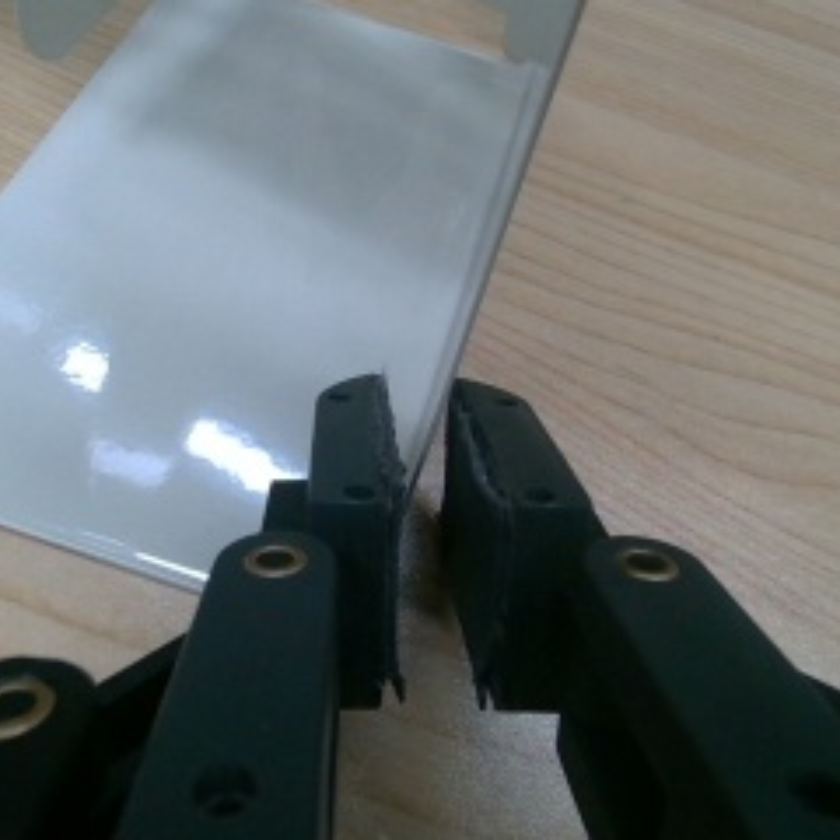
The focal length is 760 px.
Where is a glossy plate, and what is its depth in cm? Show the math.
Location: (225, 253)
Edge pixels: (21, 171), (468, 325)
Apparent size = sqrt((468 - 21)^2 + (325 - 171)^2) = 473 px
Actual size ≈ 8.9 cm
Depth = focal length * actual size / apparent size = 760 * 8.9 / 473 = 14.3 cm
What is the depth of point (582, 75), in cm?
17.3
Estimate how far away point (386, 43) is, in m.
0.173
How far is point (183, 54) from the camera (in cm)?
16.6
